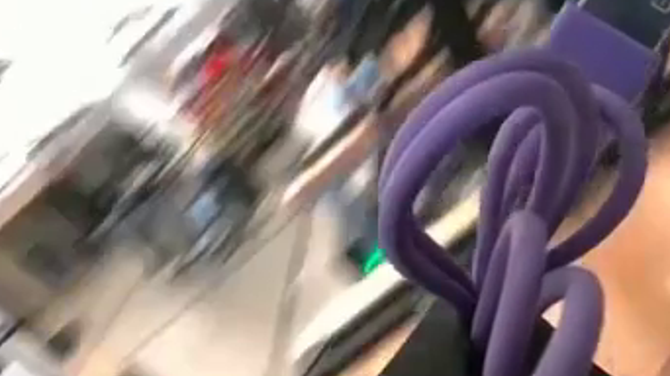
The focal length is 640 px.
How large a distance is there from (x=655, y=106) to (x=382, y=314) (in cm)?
41.2

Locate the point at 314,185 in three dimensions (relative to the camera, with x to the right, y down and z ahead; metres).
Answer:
(-0.053, -0.006, 1.897)

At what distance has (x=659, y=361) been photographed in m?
0.426

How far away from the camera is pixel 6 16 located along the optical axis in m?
4.291

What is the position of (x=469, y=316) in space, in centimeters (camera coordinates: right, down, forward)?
(2.1, 2.0, 9.4)

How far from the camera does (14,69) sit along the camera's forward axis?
4429mm

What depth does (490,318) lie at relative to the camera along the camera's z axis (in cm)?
8.9

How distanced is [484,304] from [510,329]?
0.011m

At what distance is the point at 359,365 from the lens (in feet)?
2.513

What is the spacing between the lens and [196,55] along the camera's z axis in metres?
4.505

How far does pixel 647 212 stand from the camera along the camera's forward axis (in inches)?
22.42

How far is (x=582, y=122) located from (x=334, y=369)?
74.5cm

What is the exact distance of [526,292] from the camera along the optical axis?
0.259 ft
